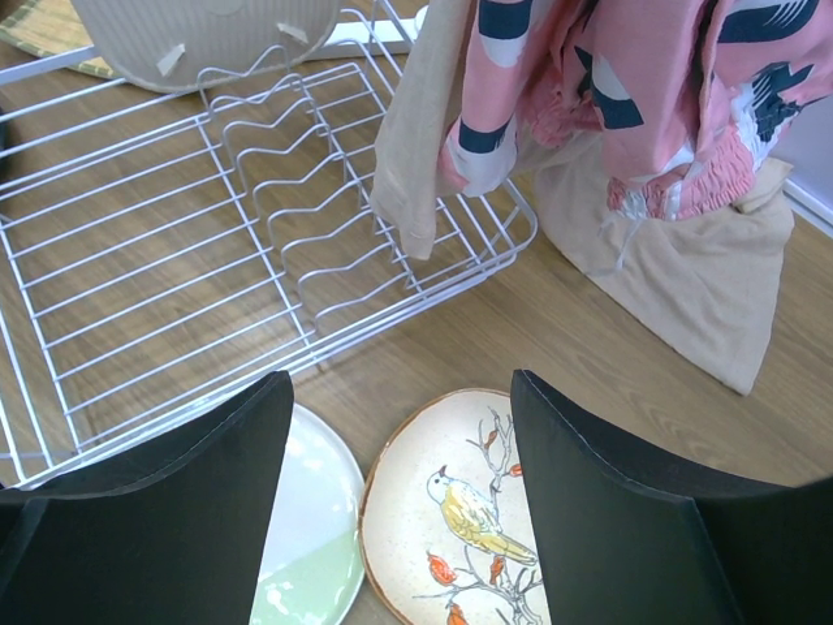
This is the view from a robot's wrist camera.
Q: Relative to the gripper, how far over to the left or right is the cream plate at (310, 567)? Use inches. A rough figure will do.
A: left: 3
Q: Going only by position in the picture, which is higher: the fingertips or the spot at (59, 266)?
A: The spot at (59, 266)
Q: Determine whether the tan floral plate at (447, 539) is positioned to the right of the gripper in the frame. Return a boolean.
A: True
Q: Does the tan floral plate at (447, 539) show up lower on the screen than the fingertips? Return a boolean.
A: True
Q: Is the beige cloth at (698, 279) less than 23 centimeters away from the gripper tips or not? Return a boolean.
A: False
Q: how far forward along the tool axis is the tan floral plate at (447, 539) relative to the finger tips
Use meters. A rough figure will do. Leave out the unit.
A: 0.04
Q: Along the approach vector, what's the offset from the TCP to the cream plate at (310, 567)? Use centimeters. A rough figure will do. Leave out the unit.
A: 2
